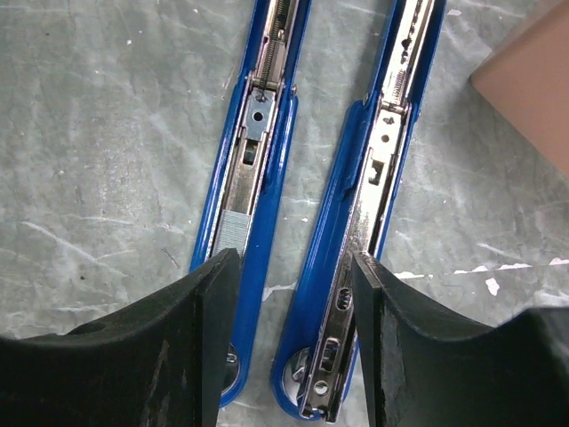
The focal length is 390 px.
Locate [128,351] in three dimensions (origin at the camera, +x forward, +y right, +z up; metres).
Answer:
(0.061, -0.024, -0.021)

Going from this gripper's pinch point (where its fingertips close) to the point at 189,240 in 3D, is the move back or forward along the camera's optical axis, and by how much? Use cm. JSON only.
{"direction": "forward", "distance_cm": 3.8}

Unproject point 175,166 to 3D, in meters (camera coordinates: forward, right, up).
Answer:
(0.189, -0.052, 0.022)

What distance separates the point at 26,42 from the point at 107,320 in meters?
0.171

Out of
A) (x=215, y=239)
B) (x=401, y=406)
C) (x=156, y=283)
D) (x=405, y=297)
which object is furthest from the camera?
(x=156, y=283)

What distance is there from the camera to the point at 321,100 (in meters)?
0.193

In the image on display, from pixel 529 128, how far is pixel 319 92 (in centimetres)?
10.8

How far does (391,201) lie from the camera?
0.177m

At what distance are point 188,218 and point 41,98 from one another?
90mm

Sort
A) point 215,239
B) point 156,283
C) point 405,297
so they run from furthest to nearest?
point 156,283, point 215,239, point 405,297

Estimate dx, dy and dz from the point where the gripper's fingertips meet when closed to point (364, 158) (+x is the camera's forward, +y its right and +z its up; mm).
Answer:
(14, 30, 41)

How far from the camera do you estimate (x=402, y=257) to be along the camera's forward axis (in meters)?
0.189

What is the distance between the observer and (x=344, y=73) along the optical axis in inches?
7.62

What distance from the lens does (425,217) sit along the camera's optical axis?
7.51 inches

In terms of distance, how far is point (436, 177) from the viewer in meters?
0.192

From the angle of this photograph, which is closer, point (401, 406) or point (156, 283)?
point (401, 406)

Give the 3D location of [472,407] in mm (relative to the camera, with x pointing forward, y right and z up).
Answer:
(47, 24, -24)

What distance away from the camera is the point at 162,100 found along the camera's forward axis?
0.625ft

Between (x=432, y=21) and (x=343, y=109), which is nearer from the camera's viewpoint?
(x=432, y=21)

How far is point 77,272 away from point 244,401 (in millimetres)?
99

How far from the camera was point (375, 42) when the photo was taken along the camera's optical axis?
195mm

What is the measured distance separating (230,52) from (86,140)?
0.081 metres

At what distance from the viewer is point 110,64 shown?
19.1cm

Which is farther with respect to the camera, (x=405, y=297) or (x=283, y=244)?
(x=283, y=244)

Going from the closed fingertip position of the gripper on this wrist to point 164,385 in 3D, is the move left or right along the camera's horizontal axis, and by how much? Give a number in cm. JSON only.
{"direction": "left", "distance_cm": 2.7}

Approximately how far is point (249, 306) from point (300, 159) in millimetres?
74

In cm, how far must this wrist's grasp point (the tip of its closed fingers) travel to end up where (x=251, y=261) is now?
3.5
